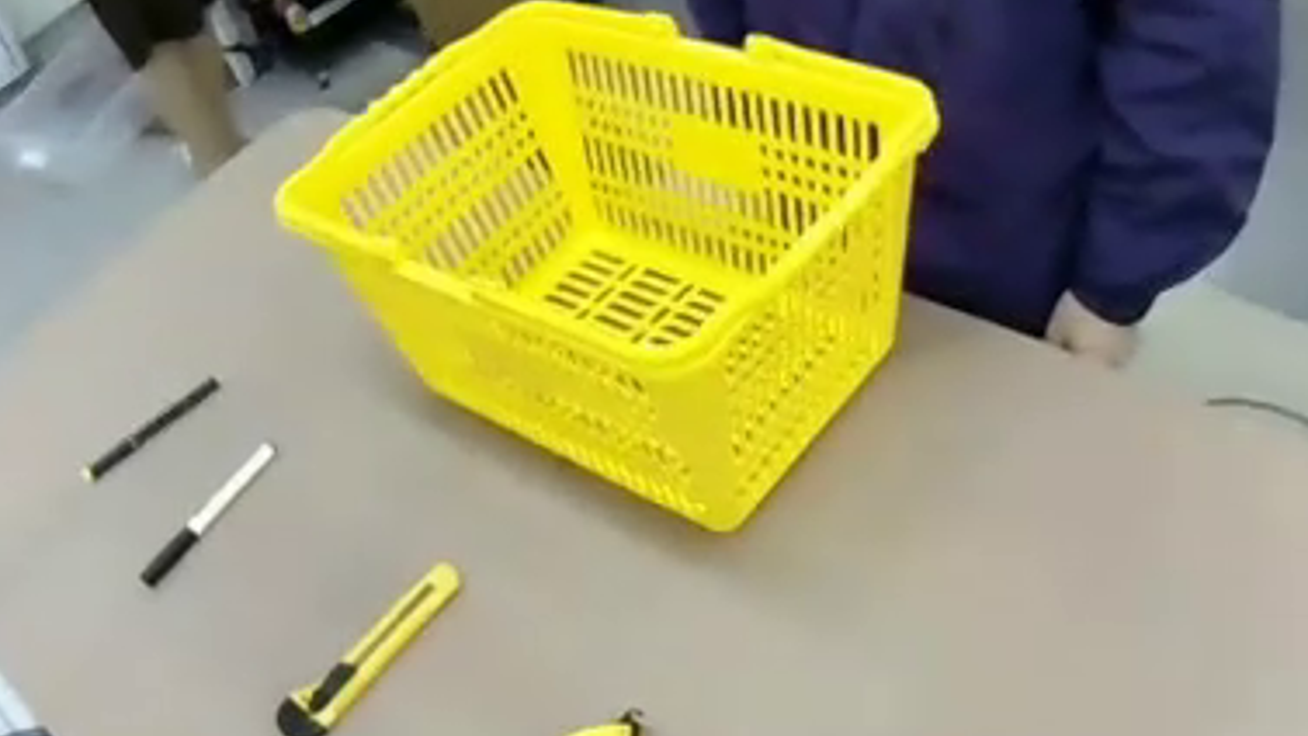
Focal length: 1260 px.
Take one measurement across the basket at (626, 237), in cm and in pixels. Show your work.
Actual size ≈ 37.3 cm
Edges: (388, 93), (891, 345)
Apparent size = sqrt((891 - 388)^2 + (345 - 93)^2) = 563 px
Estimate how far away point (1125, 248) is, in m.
0.78
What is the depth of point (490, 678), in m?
0.72
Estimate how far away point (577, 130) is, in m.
0.90
